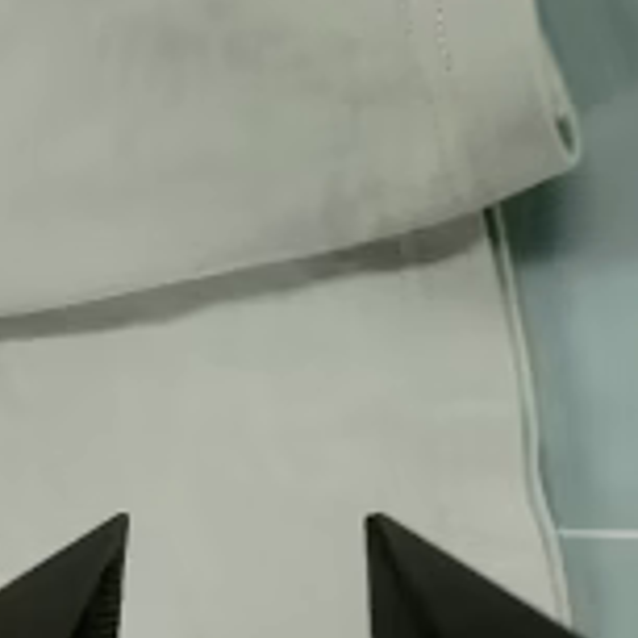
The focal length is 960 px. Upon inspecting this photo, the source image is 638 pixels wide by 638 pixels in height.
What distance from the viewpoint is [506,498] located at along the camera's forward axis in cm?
22.2

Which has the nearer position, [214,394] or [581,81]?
[581,81]

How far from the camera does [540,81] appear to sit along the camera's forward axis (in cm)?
18.5

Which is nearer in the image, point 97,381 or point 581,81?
point 581,81

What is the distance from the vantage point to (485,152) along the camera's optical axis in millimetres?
195

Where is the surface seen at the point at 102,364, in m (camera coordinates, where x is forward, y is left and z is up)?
(0.272, 0.063, -0.013)

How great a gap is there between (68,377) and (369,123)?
0.128 m

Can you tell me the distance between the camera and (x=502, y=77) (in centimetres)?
18.8

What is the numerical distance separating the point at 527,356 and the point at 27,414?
16.5cm

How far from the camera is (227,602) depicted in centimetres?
28.0

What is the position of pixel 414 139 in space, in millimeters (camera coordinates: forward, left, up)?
(202, -20, 37)

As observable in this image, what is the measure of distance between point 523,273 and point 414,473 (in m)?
0.059

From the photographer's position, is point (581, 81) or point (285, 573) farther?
point (285, 573)

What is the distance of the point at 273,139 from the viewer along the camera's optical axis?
0.713ft

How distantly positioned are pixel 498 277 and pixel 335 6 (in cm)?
6.5

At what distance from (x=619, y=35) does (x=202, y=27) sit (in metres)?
0.090

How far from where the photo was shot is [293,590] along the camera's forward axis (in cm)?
26.5

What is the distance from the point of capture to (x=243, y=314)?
241 millimetres

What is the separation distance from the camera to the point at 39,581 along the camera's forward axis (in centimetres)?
15.0

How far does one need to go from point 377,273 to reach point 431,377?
2.7 cm

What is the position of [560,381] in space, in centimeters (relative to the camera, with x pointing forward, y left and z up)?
(20.6, -5.1, -1.3)
